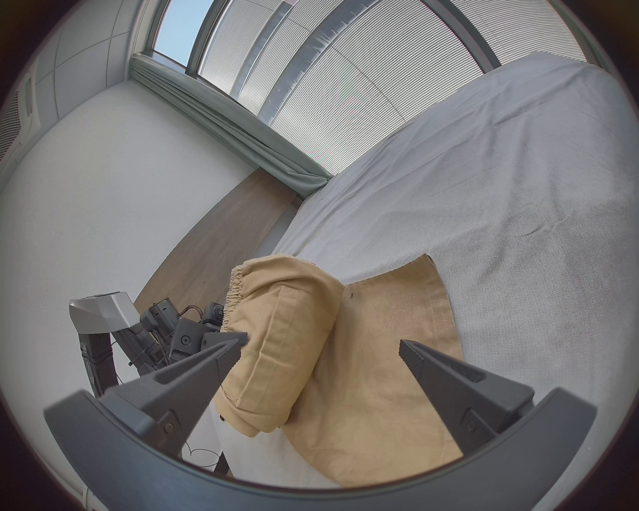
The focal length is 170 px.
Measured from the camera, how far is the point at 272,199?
1.27 metres

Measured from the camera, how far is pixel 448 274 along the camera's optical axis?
172 millimetres

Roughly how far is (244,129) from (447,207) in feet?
4.55

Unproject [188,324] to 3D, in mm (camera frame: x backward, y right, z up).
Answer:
(-160, -149, -77)

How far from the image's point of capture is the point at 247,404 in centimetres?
11.5

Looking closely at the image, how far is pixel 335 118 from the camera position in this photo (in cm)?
94.6

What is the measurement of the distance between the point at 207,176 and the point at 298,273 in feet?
4.31

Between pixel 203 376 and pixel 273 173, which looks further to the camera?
pixel 273 173

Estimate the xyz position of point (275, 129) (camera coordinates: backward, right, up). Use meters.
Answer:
(-1.073, -0.318, 0.926)

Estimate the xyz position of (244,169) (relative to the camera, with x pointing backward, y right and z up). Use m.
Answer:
(-1.243, -0.601, 0.701)

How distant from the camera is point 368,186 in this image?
0.54 metres

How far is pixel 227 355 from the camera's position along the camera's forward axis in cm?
7.6

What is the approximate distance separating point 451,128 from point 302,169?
1.04 meters

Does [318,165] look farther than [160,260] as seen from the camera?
Yes

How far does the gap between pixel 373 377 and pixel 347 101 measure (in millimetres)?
1299

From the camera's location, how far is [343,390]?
0.18 meters

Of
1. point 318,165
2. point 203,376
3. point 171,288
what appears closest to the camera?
point 203,376

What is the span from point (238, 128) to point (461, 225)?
1.46 metres

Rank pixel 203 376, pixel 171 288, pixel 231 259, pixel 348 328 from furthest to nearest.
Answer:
pixel 231 259 → pixel 171 288 → pixel 348 328 → pixel 203 376

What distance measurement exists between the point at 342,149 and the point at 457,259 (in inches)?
47.14

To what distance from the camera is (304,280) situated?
0.585 feet

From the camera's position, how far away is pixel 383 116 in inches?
33.76

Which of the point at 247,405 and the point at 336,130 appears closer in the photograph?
the point at 247,405
